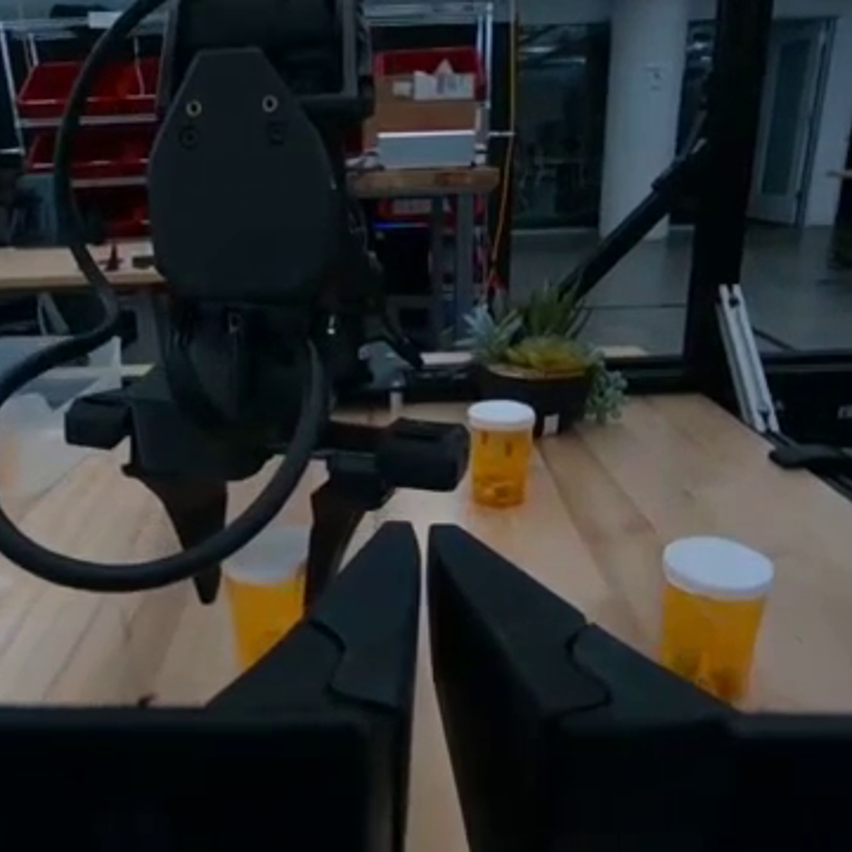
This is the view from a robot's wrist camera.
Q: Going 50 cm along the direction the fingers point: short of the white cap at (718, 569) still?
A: nope
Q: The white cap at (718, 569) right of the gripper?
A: yep
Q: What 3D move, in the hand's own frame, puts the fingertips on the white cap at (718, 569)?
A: right: 14.6 cm, down: 11.7 cm and forward: 20.0 cm
